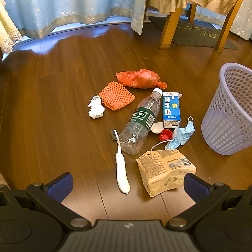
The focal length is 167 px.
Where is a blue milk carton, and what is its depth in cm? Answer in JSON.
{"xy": [170, 109], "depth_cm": 47.1}
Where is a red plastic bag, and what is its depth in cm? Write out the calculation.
Pixel: (140, 78)
Opposite edges: (117, 79), (160, 79)
Apparent span = 160 - 117 = 43 px
True span ≈ 14.2 cm
Distance = focal length * true span / apparent span = 167 * 14.2 / 43 = 55.1 cm
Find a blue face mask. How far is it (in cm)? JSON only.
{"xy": [180, 137], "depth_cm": 43.4}
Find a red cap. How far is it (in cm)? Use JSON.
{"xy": [166, 134], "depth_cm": 47.6}
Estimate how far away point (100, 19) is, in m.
0.714
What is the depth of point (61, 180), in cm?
10.9
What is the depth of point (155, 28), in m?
0.823
